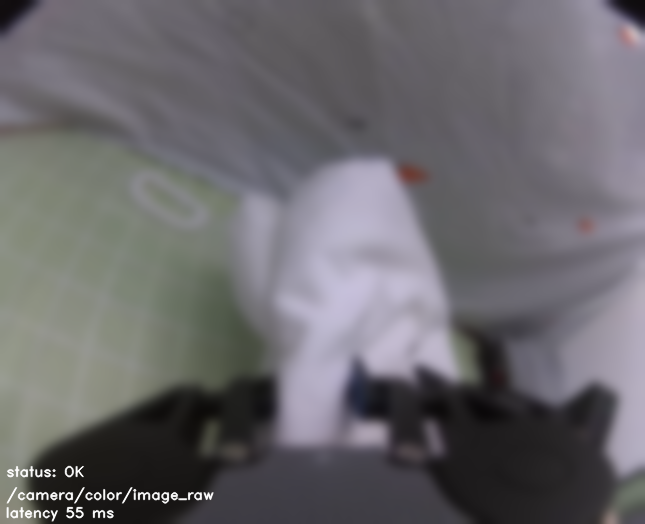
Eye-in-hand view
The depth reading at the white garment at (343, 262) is 14.4 cm.
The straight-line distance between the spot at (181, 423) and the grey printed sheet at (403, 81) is 42.0 cm.
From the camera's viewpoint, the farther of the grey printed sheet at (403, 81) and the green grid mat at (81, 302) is the grey printed sheet.
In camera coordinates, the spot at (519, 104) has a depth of 31.6 cm.
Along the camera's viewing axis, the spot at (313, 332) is 12.6 cm out.
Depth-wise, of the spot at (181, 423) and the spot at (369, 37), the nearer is the spot at (181, 423).
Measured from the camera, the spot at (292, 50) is 27.3 cm away.
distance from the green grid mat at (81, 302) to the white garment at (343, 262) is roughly 19.3 cm
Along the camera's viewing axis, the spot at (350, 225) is 15.0 cm out.
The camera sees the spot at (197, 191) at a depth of 33.1 cm.
